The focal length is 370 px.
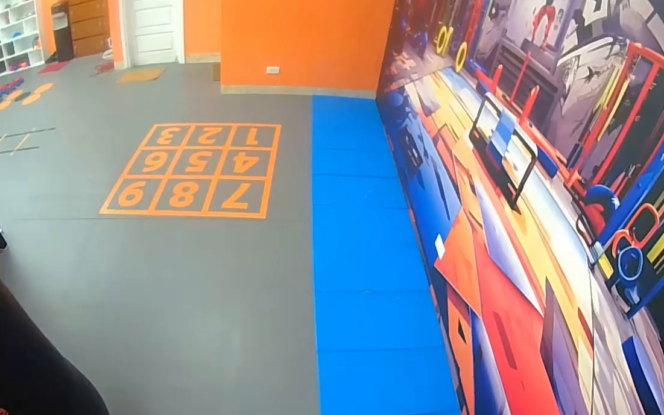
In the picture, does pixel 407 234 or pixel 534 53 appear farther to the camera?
pixel 407 234

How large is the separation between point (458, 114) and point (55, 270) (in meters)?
2.251

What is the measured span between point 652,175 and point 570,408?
65.1 centimetres

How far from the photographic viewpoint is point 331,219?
7.335 feet

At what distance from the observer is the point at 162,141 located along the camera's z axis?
2.762 m

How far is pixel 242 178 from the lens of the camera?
2.524 meters

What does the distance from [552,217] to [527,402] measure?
597 mm

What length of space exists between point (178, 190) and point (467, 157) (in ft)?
5.827

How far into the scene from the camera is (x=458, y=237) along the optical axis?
1620 millimetres

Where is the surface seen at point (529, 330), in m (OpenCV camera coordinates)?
(0.625, 0.380, 1.006)

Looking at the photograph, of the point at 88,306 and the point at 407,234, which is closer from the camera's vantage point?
the point at 88,306

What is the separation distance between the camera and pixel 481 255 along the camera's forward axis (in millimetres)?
1380

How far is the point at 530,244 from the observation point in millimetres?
1058

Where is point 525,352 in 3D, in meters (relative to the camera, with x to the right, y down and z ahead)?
(0.620, 0.457, 1.010)

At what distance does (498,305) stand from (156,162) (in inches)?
96.90

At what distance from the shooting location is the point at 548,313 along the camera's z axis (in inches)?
36.55

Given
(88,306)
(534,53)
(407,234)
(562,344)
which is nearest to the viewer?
(562,344)

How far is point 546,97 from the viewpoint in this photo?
985 millimetres

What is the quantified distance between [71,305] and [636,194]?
2.296 meters

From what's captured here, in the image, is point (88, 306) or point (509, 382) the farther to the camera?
point (88, 306)

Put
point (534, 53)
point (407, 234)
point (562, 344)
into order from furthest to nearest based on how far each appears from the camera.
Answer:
point (407, 234) > point (534, 53) > point (562, 344)

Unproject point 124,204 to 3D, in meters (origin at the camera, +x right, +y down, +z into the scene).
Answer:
(-1.372, -0.057, 2.173)

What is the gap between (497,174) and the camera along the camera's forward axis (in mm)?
1288
